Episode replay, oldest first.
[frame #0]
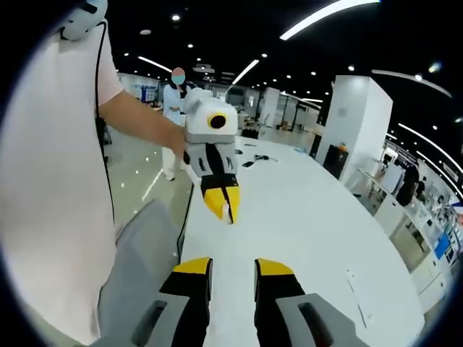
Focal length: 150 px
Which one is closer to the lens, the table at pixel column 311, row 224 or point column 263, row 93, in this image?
the table at pixel column 311, row 224
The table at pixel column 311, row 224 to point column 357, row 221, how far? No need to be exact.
roughly 16 inches
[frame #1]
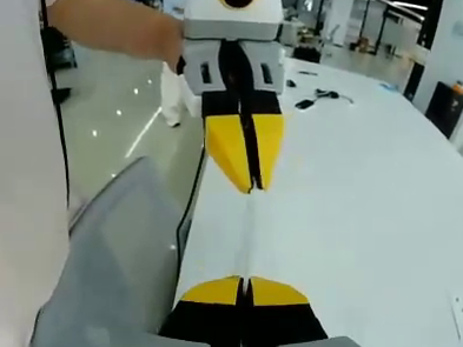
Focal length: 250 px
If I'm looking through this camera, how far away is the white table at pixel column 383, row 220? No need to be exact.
roughly 21 inches
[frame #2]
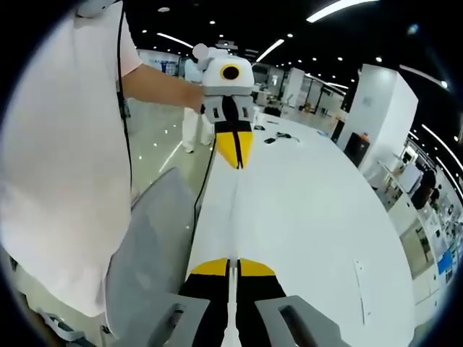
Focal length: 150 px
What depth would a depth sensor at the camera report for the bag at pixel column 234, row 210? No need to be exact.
roughly 20 inches
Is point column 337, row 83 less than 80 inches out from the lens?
no
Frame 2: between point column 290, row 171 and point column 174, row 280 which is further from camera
point column 290, row 171
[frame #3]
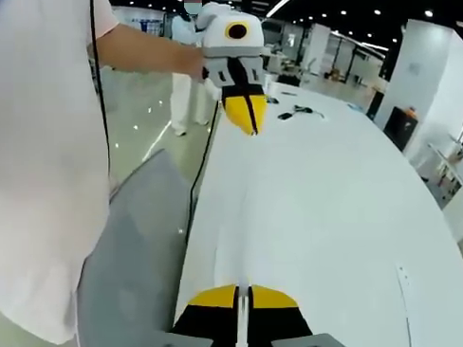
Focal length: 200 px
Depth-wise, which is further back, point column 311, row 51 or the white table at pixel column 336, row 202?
point column 311, row 51
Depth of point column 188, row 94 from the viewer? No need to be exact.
roughly 77 inches
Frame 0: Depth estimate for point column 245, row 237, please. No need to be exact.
roughly 20 inches
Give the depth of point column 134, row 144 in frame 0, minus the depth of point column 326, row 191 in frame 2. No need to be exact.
110 inches
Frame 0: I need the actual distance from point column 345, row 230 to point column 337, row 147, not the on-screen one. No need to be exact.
roughly 100 inches
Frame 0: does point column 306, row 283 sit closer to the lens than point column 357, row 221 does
yes
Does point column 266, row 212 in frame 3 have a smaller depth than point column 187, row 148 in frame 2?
yes
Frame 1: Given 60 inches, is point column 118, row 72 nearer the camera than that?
no
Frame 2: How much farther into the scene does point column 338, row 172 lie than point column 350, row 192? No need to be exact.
roughly 6 inches
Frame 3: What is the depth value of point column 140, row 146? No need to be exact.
roughly 87 inches
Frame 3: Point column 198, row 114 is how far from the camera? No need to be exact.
roughly 93 inches
